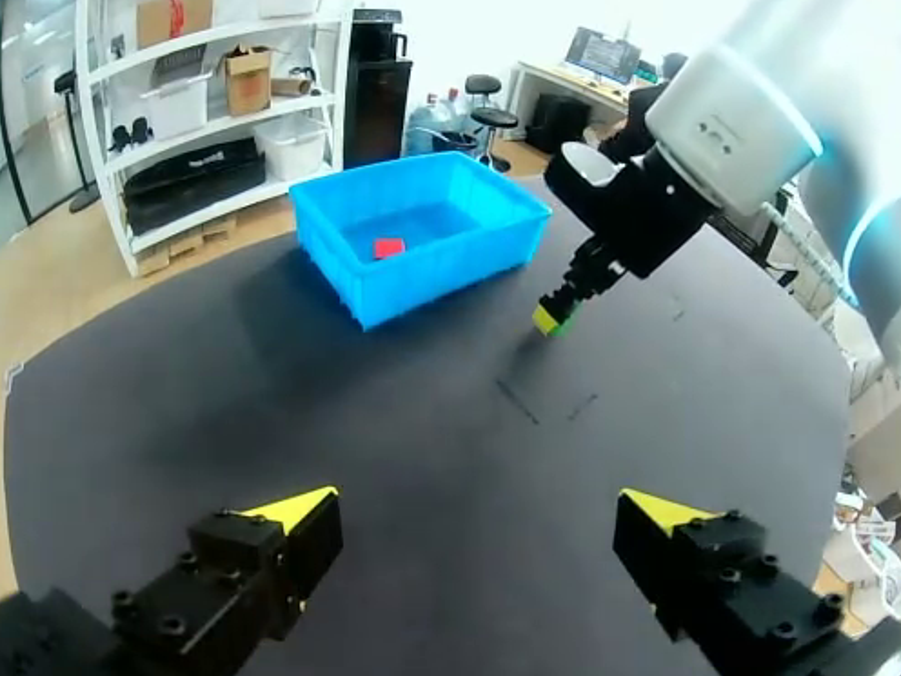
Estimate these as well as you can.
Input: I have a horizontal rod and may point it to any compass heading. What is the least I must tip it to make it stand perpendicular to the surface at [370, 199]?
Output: 5 degrees
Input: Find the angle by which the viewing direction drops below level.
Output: 48 degrees
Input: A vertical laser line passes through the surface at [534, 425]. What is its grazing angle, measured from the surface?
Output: 90 degrees
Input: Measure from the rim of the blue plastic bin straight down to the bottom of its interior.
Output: 6.8 centimeters
